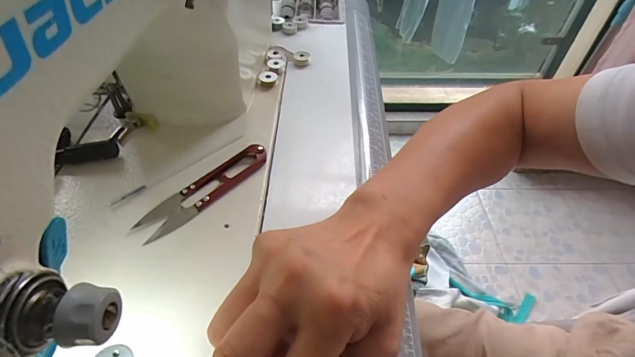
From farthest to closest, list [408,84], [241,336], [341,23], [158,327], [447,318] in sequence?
[408,84] > [341,23] > [447,318] > [158,327] > [241,336]

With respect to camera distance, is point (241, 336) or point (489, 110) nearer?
point (241, 336)

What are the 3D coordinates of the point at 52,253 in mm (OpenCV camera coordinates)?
(-96, 27, 129)

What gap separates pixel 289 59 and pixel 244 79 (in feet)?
0.25

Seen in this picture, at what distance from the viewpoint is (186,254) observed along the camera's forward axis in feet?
0.83

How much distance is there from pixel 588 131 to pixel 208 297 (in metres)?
0.30

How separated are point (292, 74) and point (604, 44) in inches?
47.90

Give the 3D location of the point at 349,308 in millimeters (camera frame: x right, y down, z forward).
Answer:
(14, 59, 161)

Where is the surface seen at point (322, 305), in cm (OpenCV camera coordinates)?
(0.2, 5.7, 15.9)

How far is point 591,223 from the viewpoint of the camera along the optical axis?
4.018 feet

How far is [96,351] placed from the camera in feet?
0.68

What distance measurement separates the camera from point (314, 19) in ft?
1.65

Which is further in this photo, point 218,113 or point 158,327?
point 218,113

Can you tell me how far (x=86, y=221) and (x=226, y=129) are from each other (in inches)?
5.58

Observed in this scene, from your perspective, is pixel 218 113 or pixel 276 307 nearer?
pixel 276 307

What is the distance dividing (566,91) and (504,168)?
0.08 m

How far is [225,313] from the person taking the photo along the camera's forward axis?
0.18 meters

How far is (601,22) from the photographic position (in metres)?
1.28

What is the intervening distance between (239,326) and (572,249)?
4.335ft

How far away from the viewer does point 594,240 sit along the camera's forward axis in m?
1.18

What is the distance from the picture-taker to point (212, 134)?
34.3 centimetres

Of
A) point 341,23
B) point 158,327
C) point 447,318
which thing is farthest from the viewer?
point 341,23

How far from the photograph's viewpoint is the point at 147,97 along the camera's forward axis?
0.32m
